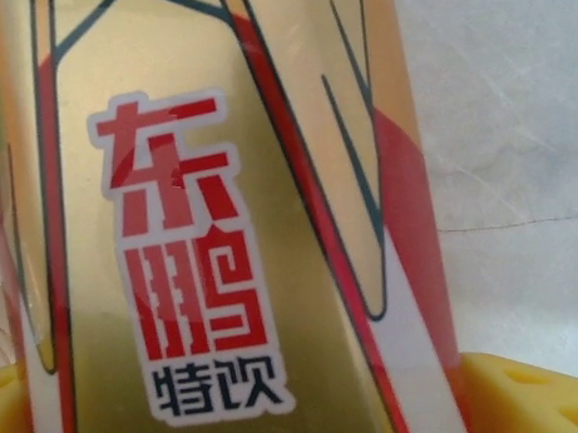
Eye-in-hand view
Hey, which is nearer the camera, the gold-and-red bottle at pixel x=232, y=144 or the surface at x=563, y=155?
gold-and-red bottle at pixel x=232, y=144

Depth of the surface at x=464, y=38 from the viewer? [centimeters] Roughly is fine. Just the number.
11

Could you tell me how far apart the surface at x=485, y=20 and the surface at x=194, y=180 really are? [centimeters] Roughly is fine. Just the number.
9

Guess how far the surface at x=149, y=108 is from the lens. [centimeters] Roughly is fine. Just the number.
5

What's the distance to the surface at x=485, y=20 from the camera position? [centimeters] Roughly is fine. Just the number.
11

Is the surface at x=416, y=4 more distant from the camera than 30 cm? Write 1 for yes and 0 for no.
0

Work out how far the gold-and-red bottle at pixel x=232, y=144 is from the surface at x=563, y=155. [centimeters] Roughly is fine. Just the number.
10

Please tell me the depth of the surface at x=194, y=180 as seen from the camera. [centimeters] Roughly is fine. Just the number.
5

